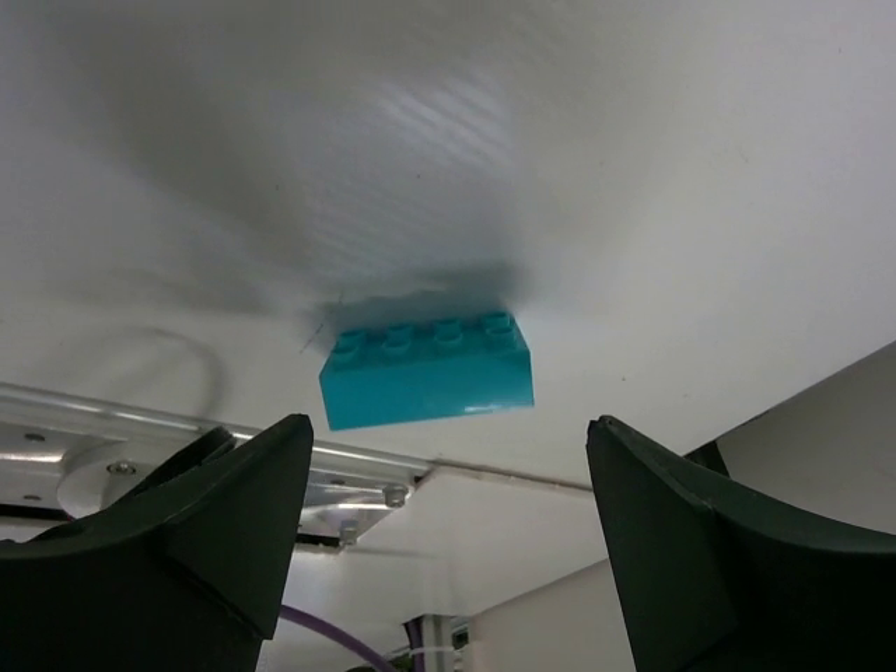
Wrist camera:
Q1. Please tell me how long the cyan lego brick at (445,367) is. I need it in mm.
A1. That's around 62 mm.

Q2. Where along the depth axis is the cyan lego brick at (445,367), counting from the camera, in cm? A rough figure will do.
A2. The camera is 16 cm from the cyan lego brick at (445,367).

